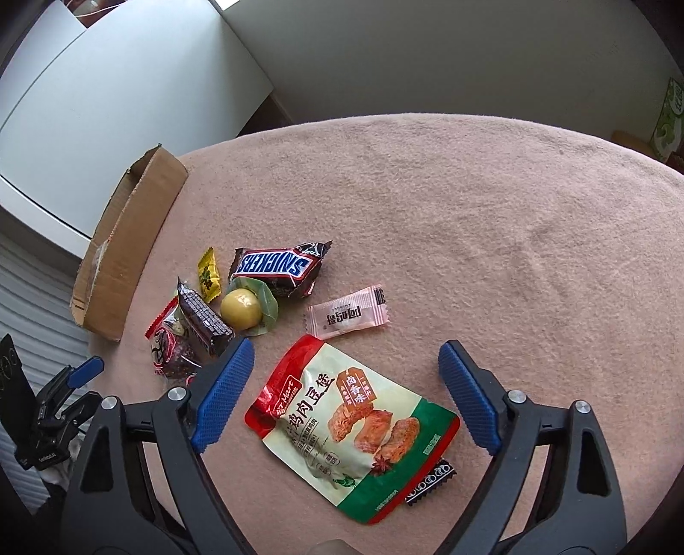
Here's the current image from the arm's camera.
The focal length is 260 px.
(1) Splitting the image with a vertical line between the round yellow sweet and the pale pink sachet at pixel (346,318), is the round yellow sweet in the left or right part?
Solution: left
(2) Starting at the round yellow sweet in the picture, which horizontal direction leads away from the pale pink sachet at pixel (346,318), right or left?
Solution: left
